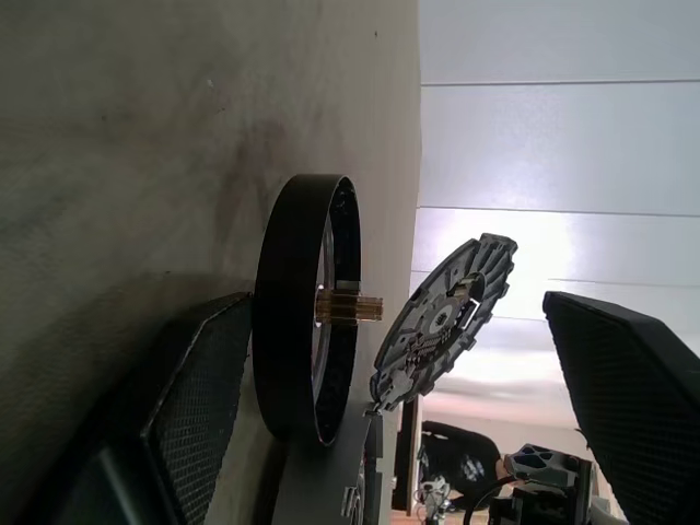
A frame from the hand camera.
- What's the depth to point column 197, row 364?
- About 0.072 meters
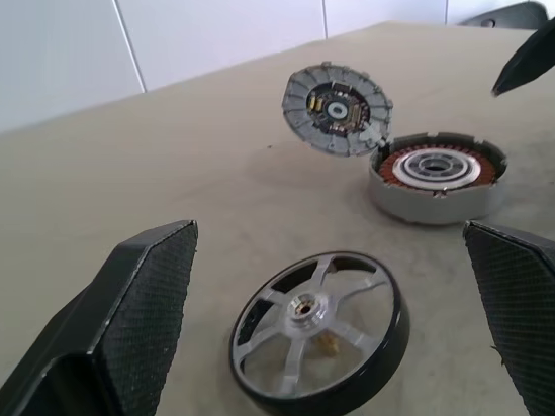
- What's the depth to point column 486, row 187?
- About 0.236 meters
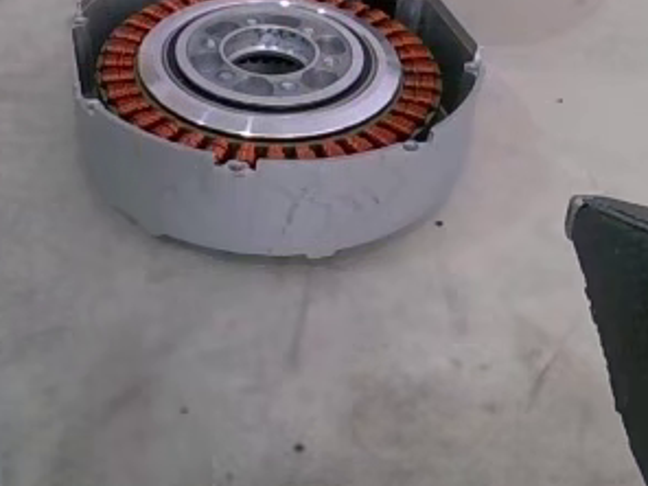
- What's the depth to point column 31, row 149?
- About 0.189 meters
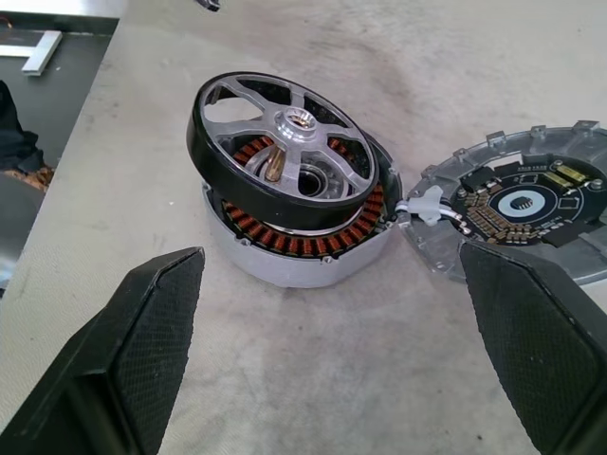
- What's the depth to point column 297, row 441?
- About 0.138 meters
